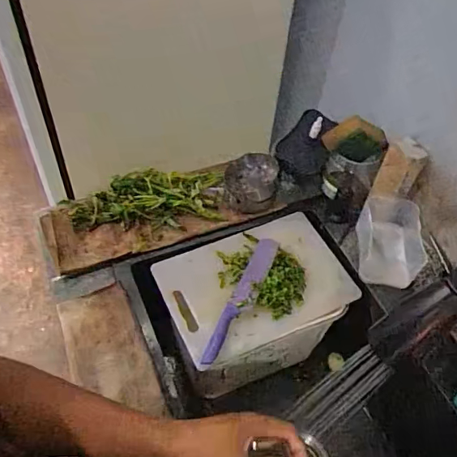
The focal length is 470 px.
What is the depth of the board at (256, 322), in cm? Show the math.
Edges: (175, 324), (342, 265)
Physical span ≈ 29.2 cm
Apparent span = √((342 − 175)² + (324 − 265)²) = 177 px
Distance = focal length × physical span ÷ apparent span = 470 × 29.2 ÷ 177 = 77.5 cm
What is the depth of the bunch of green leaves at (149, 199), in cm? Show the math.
Edges: (58, 204), (216, 199)
Physical span ≈ 28.6 cm
Apparent span = √((216 − 58)² + (204 − 199)²) = 158 px
Distance = focal length × physical span ÷ apparent span = 470 × 28.6 ÷ 158 = 85.1 cm
